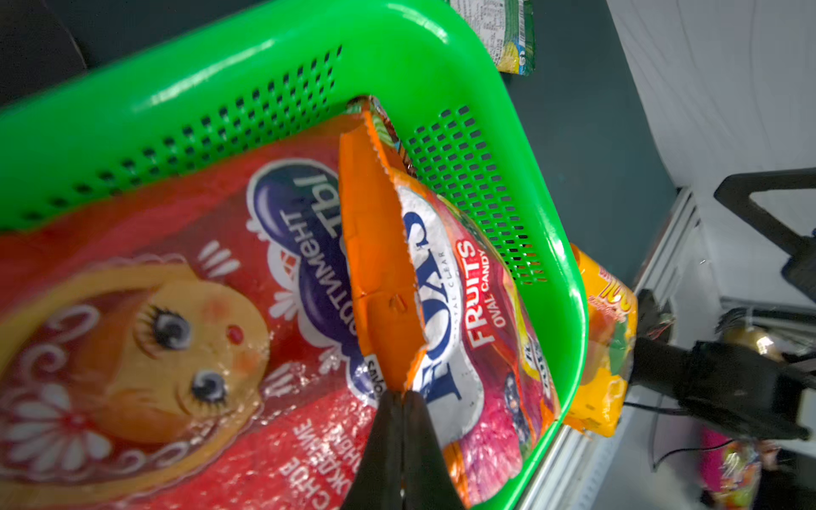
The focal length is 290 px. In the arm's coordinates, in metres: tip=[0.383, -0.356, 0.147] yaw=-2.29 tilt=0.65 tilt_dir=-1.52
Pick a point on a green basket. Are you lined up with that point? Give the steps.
Green basket: at (228, 89)
Going straight down, the gripper lands at: (371, 373)
Gap right in the picture ≈ -0.050 m
Gap up in the picture ≈ 0.106 m
Picture right, in the arm's axes = (cos(yaw), sin(yaw)) = (cos(-2.29), sin(-2.29)) = (-0.659, -0.752)
Picture up, in the arm's axes = (-sin(yaw), cos(yaw)) = (0.752, -0.659)
Move = gap right × picture right + gap up × picture up = -0.050 × (-0.659, -0.752) + 0.106 × (0.752, -0.659) = (0.113, -0.032) m
New position = tip + move = (0.383, -0.356) + (0.113, -0.032) = (0.496, -0.388) m
Distance to move = √(0.113² + (-0.032)²) = 0.117 m
Lined up (within 0.02 m)? 0.117 ≥ 0.02, so no
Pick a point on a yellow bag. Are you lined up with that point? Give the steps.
Yellow bag: at (593, 415)
Going straight down, the gripper lands at: (371, 373)
Gap right in the picture ≈ 0.225 m
Gap up in the picture ≈ -0.097 m
Picture right, in the arm's axes = (cos(yaw), sin(yaw)) = (cos(-2.29), sin(-2.29)) = (-0.659, -0.752)
Picture up, in the arm's axes = (-sin(yaw), cos(yaw)) = (0.752, -0.659)
Move = gap right × picture right + gap up × picture up = 0.225 × (-0.659, -0.752) + (-0.097) × (0.752, -0.659) = (-0.221, -0.105) m
New position = tip + move = (0.383, -0.356) + (-0.221, -0.105) = (0.162, -0.461) m
Distance to move = √((-0.221)² + (-0.105)²) = 0.245 m
Lined up (within 0.02 m)? 0.245 ≥ 0.02, so no
